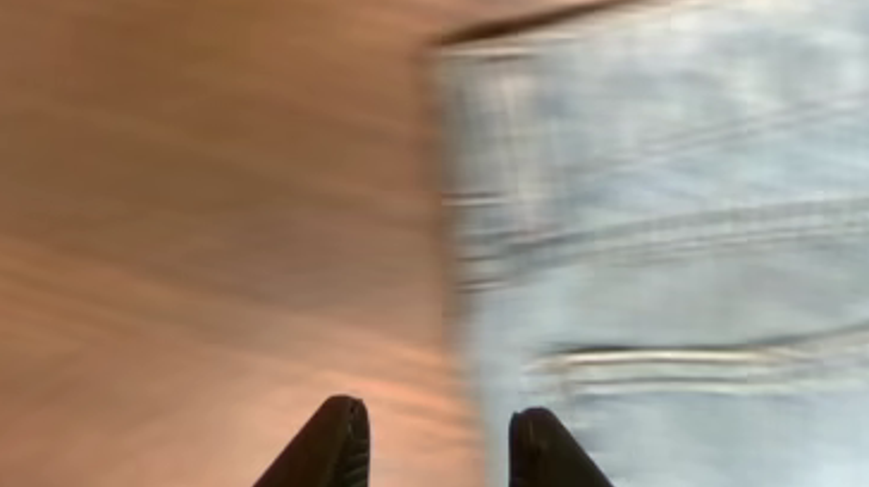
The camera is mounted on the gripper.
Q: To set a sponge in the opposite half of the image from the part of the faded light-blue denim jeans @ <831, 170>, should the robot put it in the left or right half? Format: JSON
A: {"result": "left"}
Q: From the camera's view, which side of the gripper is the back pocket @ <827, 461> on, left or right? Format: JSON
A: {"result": "right"}
